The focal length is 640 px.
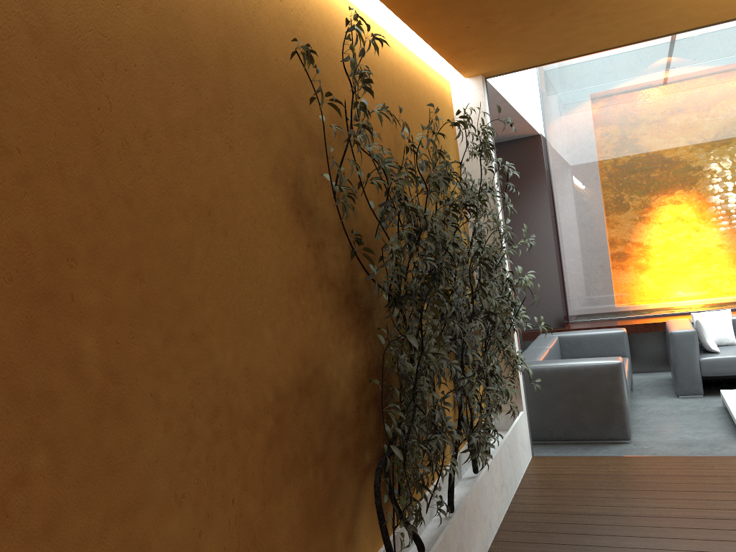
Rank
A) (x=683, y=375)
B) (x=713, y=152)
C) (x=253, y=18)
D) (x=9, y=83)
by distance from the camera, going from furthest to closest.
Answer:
(x=713, y=152)
(x=683, y=375)
(x=253, y=18)
(x=9, y=83)

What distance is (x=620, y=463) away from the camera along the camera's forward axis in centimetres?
459

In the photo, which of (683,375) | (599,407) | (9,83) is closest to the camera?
(9,83)

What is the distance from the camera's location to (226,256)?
2.02m

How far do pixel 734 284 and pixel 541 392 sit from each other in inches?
148

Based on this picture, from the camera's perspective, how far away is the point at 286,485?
219cm

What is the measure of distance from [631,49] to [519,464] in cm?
565

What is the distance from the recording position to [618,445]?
503 centimetres

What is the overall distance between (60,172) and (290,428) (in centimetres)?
119

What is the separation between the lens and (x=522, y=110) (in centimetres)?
669

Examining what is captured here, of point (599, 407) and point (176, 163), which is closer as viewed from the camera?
point (176, 163)

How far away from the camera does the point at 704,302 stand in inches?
301

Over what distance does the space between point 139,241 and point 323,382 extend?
3.51ft

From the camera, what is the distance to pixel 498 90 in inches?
215

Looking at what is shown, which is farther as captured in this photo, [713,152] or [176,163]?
[713,152]

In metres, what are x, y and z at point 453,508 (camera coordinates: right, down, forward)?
(0.46, 1.25, 3.43)

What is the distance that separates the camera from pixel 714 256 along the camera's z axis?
7.58 m

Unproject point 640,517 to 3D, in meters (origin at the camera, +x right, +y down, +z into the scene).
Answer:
(1.57, 1.40, 3.69)

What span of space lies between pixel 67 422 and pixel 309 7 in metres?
2.07

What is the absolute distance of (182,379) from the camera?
1.77 m

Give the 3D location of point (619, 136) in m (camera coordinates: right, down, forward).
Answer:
(3.12, -1.72, 7.90)

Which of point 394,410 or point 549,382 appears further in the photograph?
point 549,382

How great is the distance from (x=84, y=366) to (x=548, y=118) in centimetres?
770
